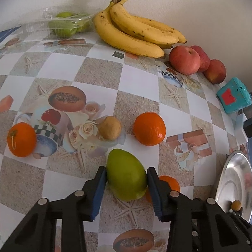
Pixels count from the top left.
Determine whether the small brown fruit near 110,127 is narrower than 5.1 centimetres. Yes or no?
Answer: Yes
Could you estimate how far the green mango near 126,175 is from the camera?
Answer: 10 centimetres
